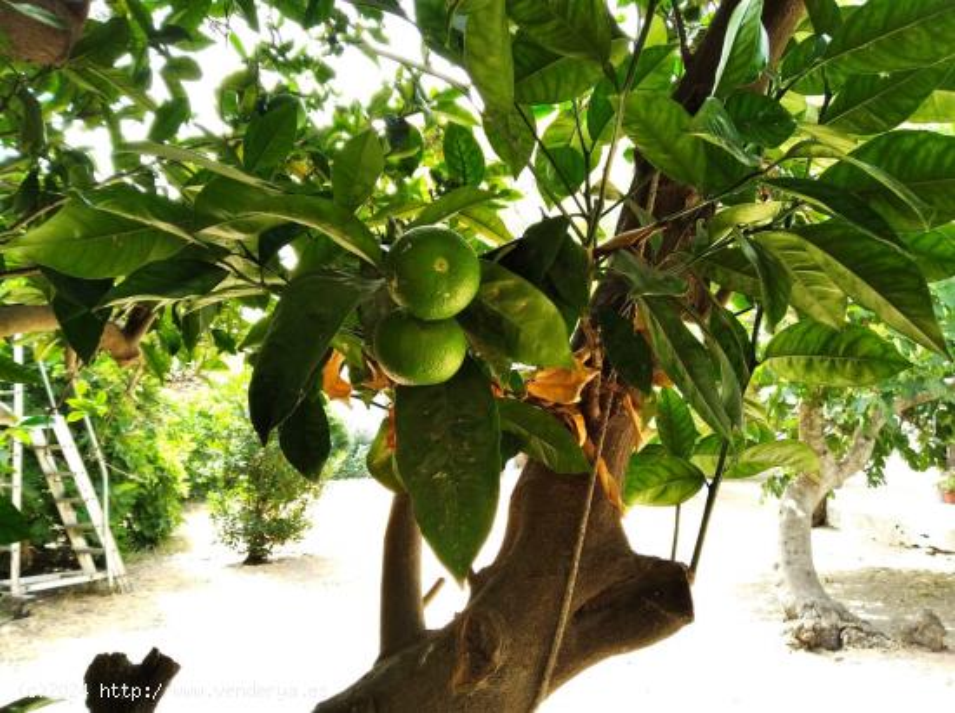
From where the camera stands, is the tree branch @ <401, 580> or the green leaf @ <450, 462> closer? The green leaf is the nearer one.
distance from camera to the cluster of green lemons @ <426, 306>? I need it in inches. 32.2 inches.
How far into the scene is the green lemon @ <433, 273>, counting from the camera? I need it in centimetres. It's roughly 81.3 centimetres from the lens.
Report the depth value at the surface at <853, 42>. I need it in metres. 0.924 metres.
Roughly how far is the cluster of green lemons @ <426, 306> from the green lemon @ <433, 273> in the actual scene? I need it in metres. Roughly 0.022 metres in a straight line.
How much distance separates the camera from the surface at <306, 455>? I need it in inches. Roughly 40.0 inches.
